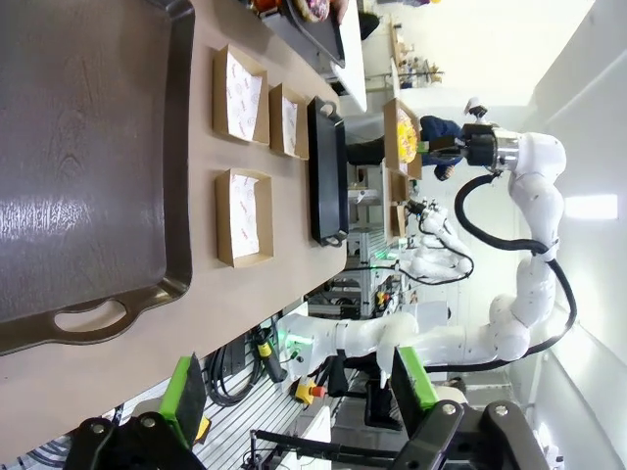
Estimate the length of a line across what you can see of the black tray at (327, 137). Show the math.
Real span ≈ 40.1 cm
Edge pixels: (325, 102), (330, 244)
Span in the image = √((330 − 325)² + (244 − 102)²) = 142 px
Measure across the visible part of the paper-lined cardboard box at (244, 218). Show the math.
Real span ≈ 15.5 cm
Edge pixels: (242, 169), (246, 266)
Span in the image = √((246 − 242)² + (266 − 169)²) = 97 px
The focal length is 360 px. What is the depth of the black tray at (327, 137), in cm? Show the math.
Distance from the camera = focal length × real span ÷ span in the image = 360 × 40.1 ÷ 142 = 101.7 cm
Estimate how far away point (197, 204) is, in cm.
45.8
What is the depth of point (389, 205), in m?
2.443
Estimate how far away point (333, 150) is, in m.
1.027
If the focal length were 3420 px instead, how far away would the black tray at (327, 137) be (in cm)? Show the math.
Distance from the camera = focal length × real span ÷ span in the image = 3420 × 40.1 ÷ 142 = 965.8 cm
